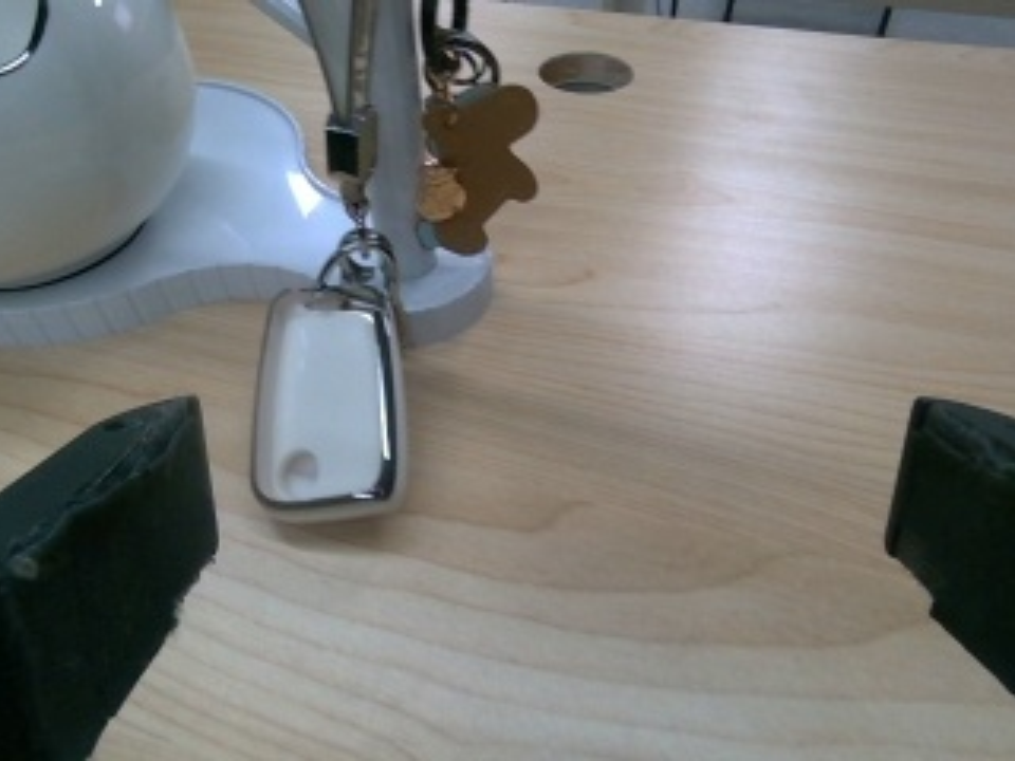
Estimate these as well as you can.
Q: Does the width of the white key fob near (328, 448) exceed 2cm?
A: yes
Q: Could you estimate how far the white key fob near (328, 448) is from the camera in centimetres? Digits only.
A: 17.7
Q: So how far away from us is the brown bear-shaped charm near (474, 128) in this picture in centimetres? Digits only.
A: 19.6
